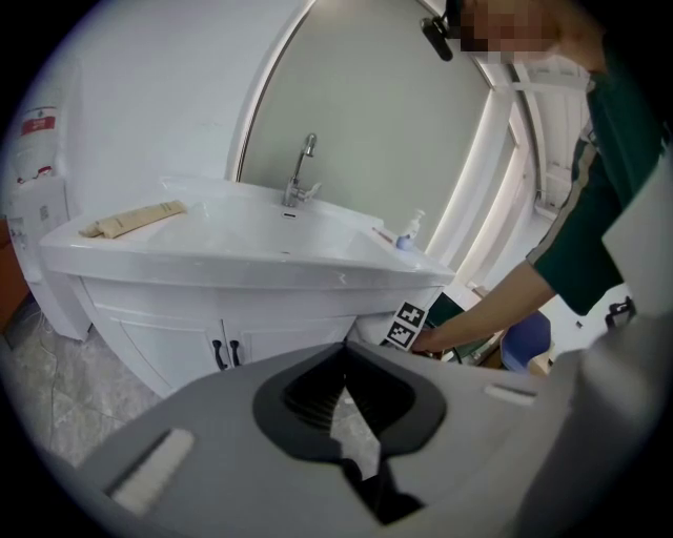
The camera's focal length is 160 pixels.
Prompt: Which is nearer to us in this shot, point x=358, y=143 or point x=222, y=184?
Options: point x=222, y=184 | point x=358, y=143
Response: point x=222, y=184

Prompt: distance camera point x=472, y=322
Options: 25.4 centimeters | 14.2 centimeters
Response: 25.4 centimeters

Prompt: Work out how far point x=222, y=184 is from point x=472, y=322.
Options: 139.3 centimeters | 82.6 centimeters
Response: 82.6 centimeters

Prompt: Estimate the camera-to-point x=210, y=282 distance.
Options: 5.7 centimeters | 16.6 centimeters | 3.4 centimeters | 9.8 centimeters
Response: 16.6 centimeters

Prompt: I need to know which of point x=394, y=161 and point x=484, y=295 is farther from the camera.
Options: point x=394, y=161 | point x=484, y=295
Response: point x=484, y=295

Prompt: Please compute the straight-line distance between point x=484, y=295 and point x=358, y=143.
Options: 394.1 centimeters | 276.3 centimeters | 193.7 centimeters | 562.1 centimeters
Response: 193.7 centimeters

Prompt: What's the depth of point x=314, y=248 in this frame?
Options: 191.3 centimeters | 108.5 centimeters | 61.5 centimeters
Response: 61.5 centimeters

